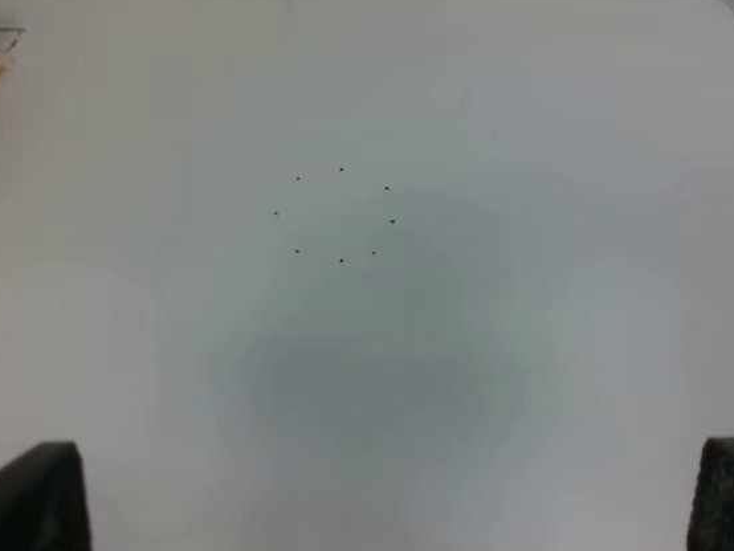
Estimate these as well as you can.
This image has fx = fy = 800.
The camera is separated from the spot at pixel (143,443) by 41.7 centimetres.
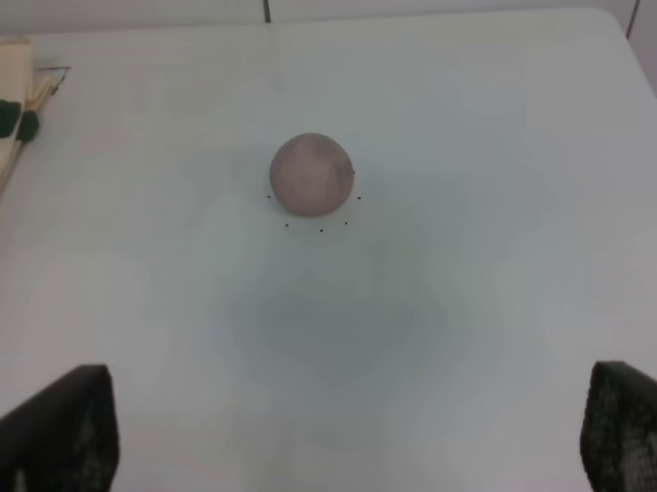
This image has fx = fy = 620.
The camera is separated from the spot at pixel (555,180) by 53.4 centimetres.
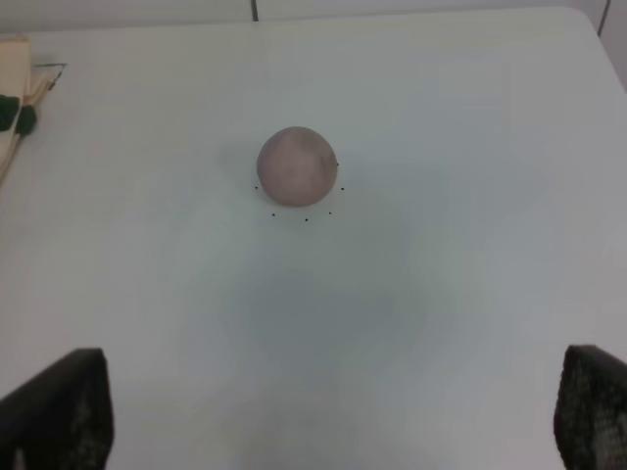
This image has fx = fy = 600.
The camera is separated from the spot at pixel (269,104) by 61.0 centimetres.
